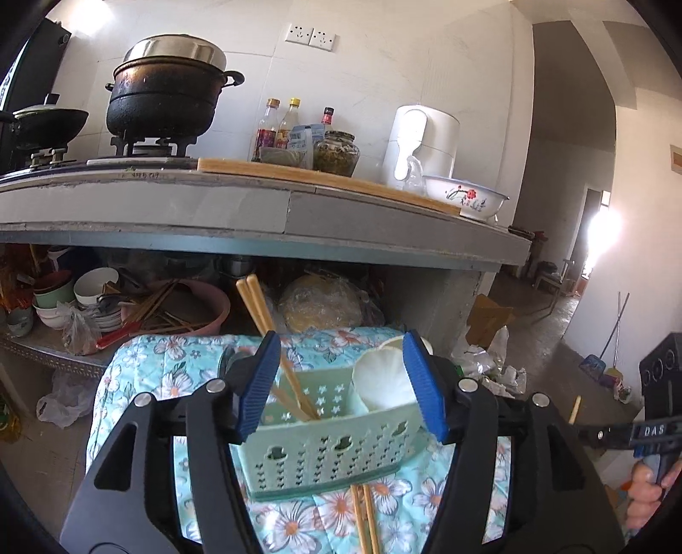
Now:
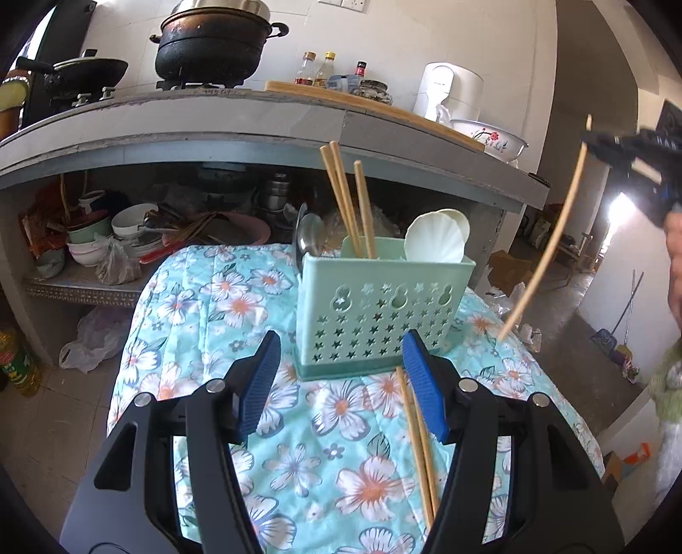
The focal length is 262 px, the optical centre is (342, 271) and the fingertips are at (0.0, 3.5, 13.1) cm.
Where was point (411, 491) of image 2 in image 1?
out of view
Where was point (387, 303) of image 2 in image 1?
[329, 449]
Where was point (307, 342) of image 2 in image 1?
[249, 479]
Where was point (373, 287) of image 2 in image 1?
[309, 441]
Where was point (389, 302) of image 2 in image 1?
[331, 448]
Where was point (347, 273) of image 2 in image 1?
[278, 436]
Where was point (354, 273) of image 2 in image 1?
[285, 435]
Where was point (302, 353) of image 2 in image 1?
[248, 483]
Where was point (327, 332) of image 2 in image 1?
[268, 472]
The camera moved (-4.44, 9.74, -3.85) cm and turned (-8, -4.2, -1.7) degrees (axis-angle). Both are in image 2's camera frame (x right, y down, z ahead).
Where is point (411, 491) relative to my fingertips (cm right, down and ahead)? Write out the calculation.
Same point in image 1: out of view, so can't triangulate
Depth ≈ 16.7 cm
Right of the camera ≈ 6.1 cm
Down from the camera ≈ 19.8 cm
Offset = (right, down, depth) - fingertips = (6.1, 19.8, 16.7) - (0.0, 3.5, 13.1) = (6.1, 16.3, 3.6) cm
Is that point where the fingertips would close? no
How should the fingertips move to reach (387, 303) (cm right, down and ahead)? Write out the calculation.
Same point in image 1: (329, 449)
Lens distortion: too large to triangulate
Depth ≈ 25.1 cm
Right of the camera = (x - centre x) * depth / focal length = (387 - 342) * 25.1 / 262 = 4.3 cm
Down from the camera = (y - centre y) * depth / focal length = (303 - 271) * 25.1 / 262 = 3.1 cm
Offset = (right, down, depth) - fingertips = (4.3, 3.1, 25.1) - (0.0, 3.5, 13.1) = (4.3, -0.4, 12.0) cm
Is that point where the fingertips would close? no
